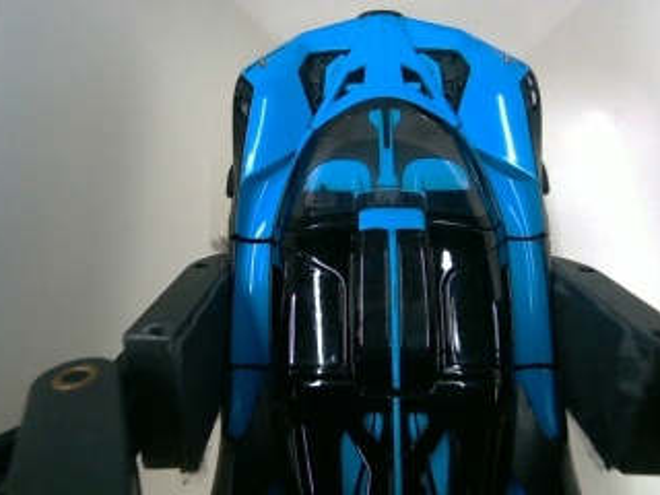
**Estimate depth: the spot at (213, 287).
(a) 2.9 inches (b) 4.1 inches**
(a) 2.9 inches

**Is it the spot at (613, 199) or the spot at (11, 293) that's farther from the camera?
(a) the spot at (613, 199) (b) the spot at (11, 293)**
(b) the spot at (11, 293)

**Checking: how far is the spot at (213, 287) from the spot at (11, 293)?
(a) 3.9 inches (b) 8.6 inches**
(b) 8.6 inches

**is the camera less than 2 inches away from the spot at (386, 368)
(a) No (b) Yes**
(a) No

**Depth estimate for the spot at (613, 234), please.
(a) 2.4 inches (b) 4.3 inches (c) 7.6 inches**
(c) 7.6 inches

**The spot at (640, 79) or the spot at (452, 56): which one is farther away from the camera?
(a) the spot at (452, 56) (b) the spot at (640, 79)**
(b) the spot at (640, 79)

